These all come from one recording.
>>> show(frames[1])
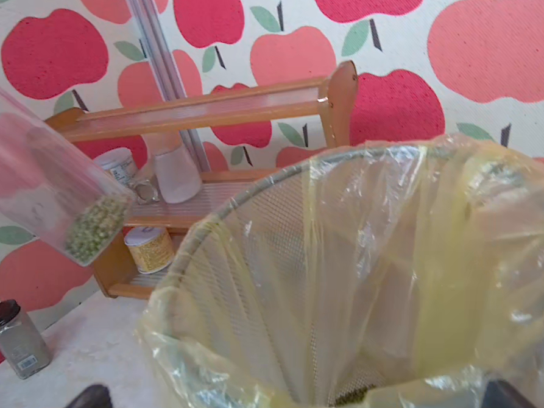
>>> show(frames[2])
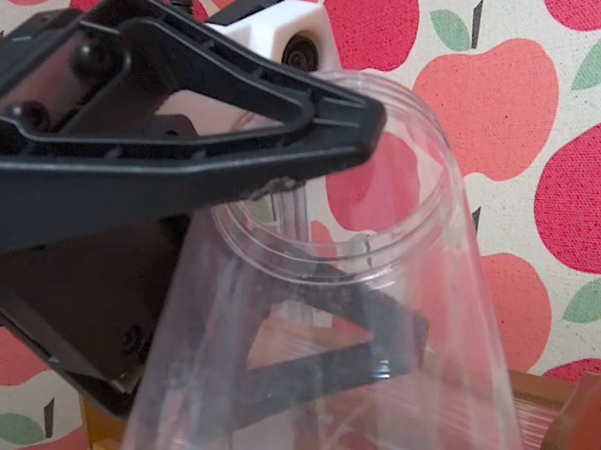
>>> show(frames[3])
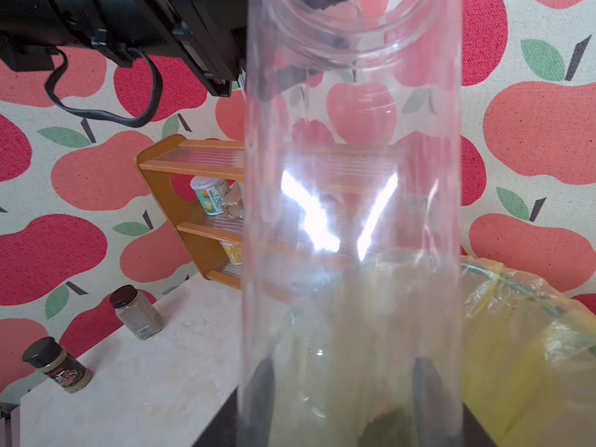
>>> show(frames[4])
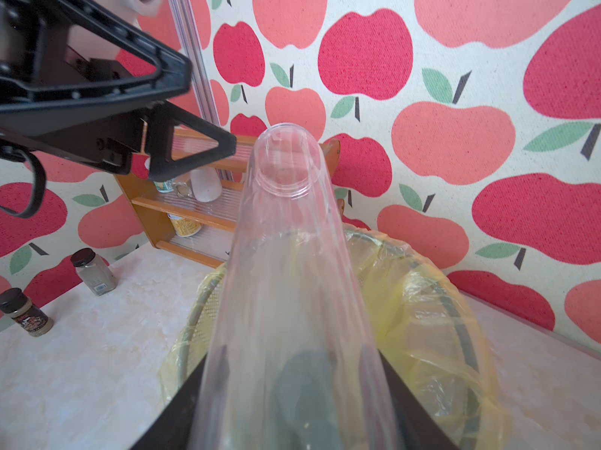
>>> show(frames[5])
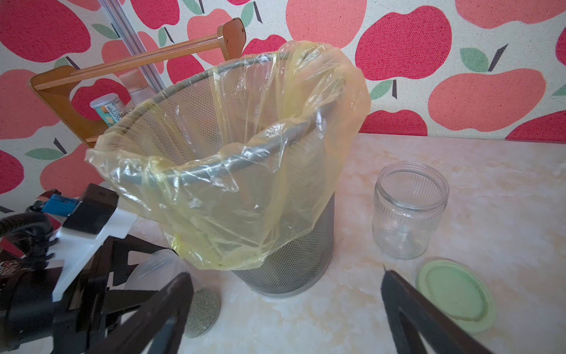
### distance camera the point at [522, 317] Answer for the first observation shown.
0.179 m

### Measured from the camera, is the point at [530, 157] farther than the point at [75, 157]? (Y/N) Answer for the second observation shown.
Y

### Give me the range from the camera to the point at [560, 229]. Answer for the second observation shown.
0.470 m

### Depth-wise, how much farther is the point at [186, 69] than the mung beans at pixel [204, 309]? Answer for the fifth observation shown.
0.416 m

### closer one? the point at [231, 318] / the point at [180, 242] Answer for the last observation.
The point at [180, 242]

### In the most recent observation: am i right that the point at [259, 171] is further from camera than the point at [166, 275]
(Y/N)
N

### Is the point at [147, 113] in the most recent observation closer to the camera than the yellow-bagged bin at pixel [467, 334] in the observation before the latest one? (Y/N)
N

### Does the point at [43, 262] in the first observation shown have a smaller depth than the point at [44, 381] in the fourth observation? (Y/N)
N

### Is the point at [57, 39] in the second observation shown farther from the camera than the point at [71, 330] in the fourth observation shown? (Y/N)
N

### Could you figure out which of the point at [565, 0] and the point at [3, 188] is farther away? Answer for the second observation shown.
The point at [565, 0]

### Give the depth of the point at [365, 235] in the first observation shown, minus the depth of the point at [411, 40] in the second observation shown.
-0.258 m

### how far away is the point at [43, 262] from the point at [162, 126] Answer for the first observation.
0.454 m

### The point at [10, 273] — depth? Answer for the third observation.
0.591 m

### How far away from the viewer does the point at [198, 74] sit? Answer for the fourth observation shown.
0.717 m

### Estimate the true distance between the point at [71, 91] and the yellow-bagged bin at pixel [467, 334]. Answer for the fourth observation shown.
0.275 m

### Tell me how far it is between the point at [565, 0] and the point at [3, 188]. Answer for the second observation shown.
0.497 m

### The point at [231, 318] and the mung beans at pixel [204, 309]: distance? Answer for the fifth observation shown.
0.047 m

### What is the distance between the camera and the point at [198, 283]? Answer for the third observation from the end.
0.723 m

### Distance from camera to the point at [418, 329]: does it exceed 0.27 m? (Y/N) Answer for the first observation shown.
Y

